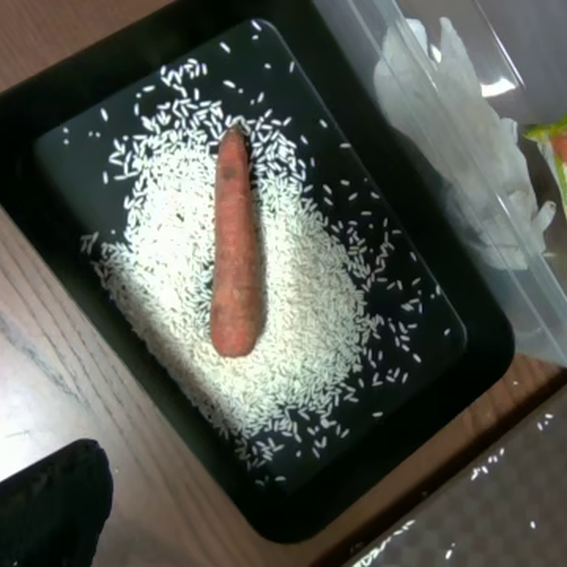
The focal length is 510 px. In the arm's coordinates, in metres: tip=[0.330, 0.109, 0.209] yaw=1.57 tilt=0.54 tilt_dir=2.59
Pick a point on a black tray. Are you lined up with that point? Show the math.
Black tray: pixel (41, 170)
Going straight down, the gripper lands at: (232, 345)
Error right in the picture ~ -0.099 m
Error up in the picture ~ 0.092 m
Picture right, in the arm's axes = (cos(yaw), sin(yaw)) = (cos(1.57), sin(1.57)) = (0.001, 1.000)
Picture up, in the arm's axes = (-sin(yaw), cos(yaw)) = (-1.000, 0.001)
Move = error right * picture right + error up * picture up = -0.099 * (0.001, 1.000) + 0.092 * (-1.000, 0.001) = (-0.092, -0.099) m
New position = tip + move = (0.330, 0.109) + (-0.092, -0.099) = (0.238, 0.010) m
Length of the move = sqrt((-0.092)**2 + (-0.099)**2) = 0.135 m
Lined up (within 0.02 m)? 0.135 >= 0.02, so no
